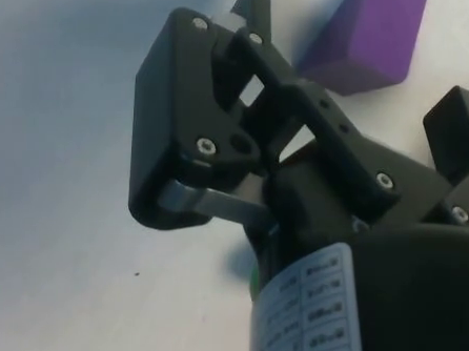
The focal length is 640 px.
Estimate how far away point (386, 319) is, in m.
0.106
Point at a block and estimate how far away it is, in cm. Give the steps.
Pixel: (367, 28)
Edge pixels: (336, 10), (410, 60)
Size in the image = sqrt((410 - 336)^2 + (60 - 10)^2) = 89 px
Real size: about 3.4 cm
Depth = focal length * real size / size in the image = 640 * 3.4 / 89 = 24.4 cm
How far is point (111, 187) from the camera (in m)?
0.288
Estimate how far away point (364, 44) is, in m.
0.229
